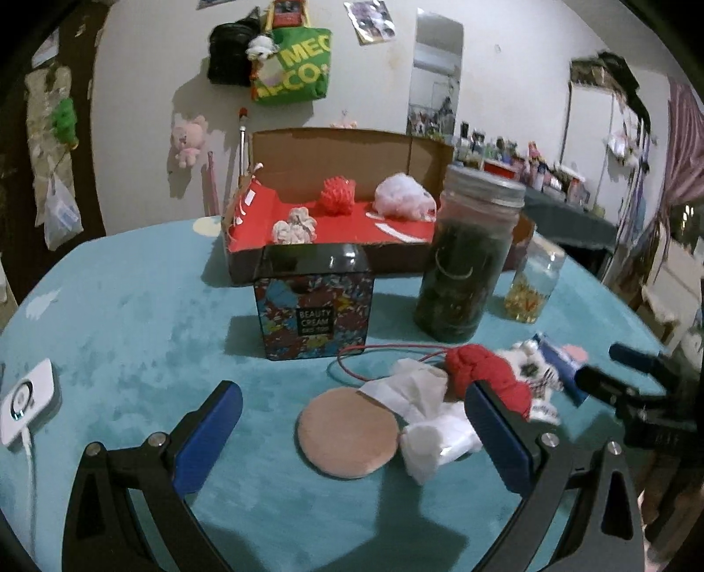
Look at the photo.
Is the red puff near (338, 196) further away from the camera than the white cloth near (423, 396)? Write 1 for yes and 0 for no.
1
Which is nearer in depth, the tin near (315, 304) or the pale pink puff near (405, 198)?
the tin
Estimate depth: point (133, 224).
1065 mm
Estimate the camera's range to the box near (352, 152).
401 mm
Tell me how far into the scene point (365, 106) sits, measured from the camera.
1023 mm
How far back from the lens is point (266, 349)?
162 mm
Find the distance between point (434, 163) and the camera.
436 mm
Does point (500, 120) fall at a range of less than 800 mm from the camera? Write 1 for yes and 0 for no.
0
